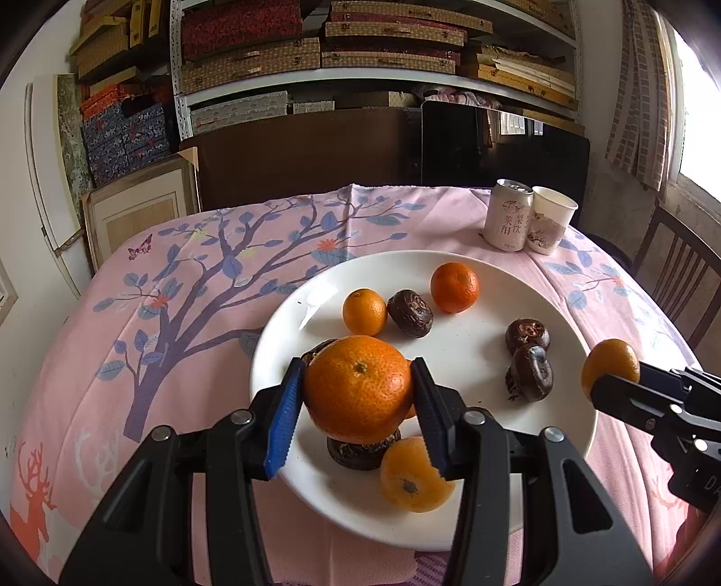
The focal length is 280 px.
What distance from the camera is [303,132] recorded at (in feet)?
2.890

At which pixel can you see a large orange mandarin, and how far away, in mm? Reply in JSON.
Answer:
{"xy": [358, 405], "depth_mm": 92}

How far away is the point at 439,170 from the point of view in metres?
0.955

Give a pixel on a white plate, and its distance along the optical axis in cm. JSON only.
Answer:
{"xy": [468, 360], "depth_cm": 20.5}

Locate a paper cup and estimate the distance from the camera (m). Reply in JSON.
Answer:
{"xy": [550, 220], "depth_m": 0.296}

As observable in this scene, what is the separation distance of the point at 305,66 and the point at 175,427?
1.085m

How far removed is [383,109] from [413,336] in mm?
978

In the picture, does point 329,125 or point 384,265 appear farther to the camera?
point 329,125

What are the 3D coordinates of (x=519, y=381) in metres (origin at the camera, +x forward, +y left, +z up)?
(0.158, -0.110, -0.057)

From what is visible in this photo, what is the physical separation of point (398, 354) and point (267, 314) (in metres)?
0.181

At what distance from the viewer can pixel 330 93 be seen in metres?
0.974

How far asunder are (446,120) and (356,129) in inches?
13.33

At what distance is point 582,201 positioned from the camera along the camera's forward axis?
1.030 m

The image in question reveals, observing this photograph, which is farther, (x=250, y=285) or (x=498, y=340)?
(x=250, y=285)

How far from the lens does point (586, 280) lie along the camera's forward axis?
0.909 feet

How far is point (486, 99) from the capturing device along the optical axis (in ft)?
3.119

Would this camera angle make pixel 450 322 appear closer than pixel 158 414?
No

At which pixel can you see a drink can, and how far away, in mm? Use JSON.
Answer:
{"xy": [508, 217], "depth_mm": 311}

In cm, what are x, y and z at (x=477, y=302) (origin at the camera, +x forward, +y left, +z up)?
(25.0, -11.6, -0.5)

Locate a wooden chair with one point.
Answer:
[675, 280]

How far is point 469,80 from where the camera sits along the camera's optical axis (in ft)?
2.677

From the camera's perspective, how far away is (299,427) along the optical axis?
162mm
